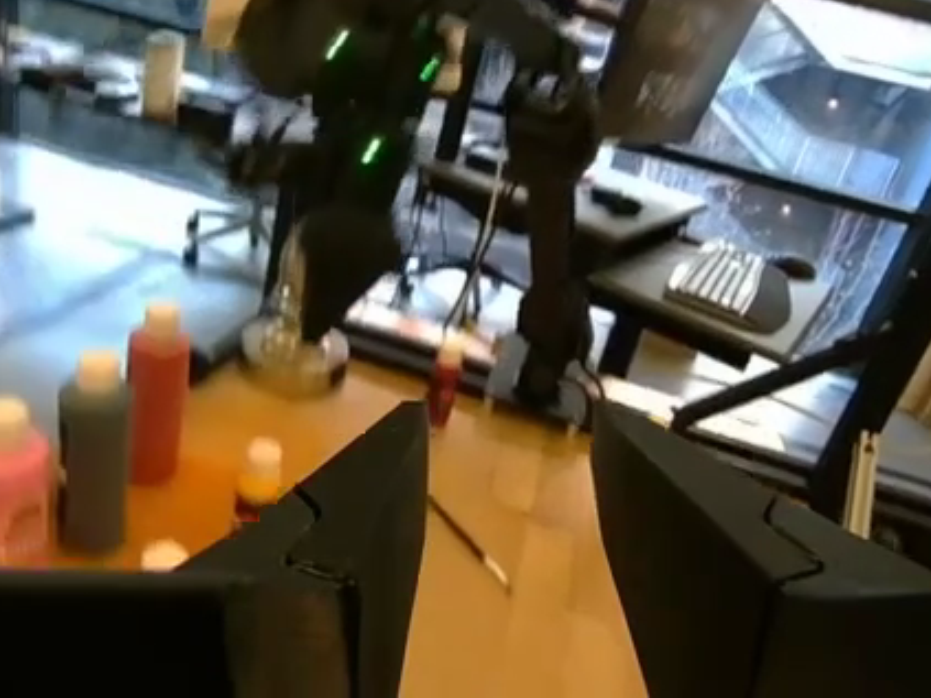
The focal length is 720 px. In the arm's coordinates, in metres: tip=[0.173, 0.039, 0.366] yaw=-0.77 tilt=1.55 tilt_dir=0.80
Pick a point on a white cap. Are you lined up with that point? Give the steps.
White cap: at (3, 412)
Spot straight below the gripper: below the picture
Gap right in the picture ~ -0.228 m
Gap up in the picture ~ 0.274 m
Picture right, in the arm's axes = (cos(yaw), sin(yaw)) = (cos(-0.77), sin(-0.77)) = (0.718, -0.696)
Picture up, in the arm's axes = (-sin(yaw), cos(yaw)) = (0.696, 0.718)
Move = gap right * picture right + gap up * picture up = -0.228 * (0.718, -0.696) + 0.274 * (0.696, 0.718) = (0.027, 0.355) m
Target = tip + move = (0.173, 0.039) + (0.027, 0.355) = (0.200, 0.394) m
Length of the move = sqrt(0.027**2 + 0.355**2) = 0.356 m
Lined up (within 0.02 m)? 0.356 >= 0.02, so no
